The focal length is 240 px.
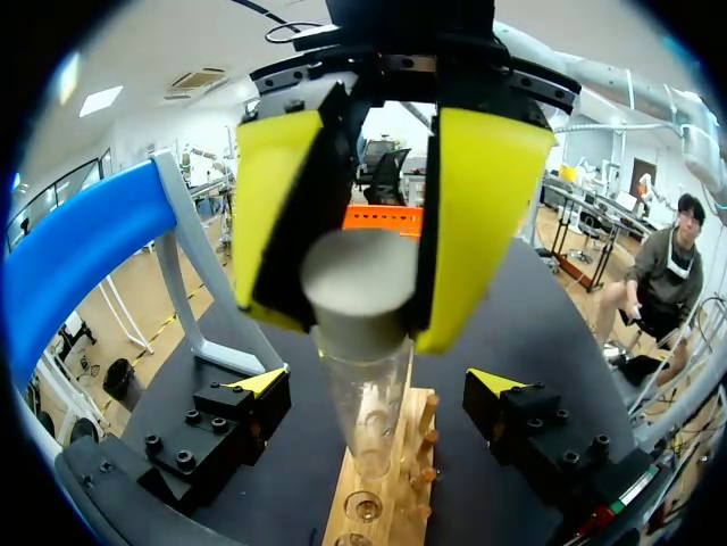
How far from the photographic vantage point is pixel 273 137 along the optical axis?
2.65 inches

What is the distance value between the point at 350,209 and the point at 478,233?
19.47 inches

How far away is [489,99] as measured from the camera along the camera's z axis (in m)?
0.06

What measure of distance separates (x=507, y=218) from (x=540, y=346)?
0.32 meters

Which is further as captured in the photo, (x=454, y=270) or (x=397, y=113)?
(x=397, y=113)

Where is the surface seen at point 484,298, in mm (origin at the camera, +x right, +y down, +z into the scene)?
(188, 24, 387)

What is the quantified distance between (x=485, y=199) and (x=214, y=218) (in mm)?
4565

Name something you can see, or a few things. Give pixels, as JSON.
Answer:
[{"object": "pale cylindrical stopper", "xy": [358, 279]}]

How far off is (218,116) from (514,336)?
6428 millimetres

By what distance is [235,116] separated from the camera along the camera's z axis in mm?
4192

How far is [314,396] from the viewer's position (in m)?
0.25

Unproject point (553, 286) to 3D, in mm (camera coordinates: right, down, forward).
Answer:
(379, 3, 412)

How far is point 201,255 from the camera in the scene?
0.17 meters

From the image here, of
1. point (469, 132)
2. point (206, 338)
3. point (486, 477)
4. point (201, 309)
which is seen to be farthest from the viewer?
point (201, 309)

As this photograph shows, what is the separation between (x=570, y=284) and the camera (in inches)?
67.08

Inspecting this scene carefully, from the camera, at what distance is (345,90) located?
7.2cm

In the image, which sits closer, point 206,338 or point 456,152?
point 456,152

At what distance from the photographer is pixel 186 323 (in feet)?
0.81
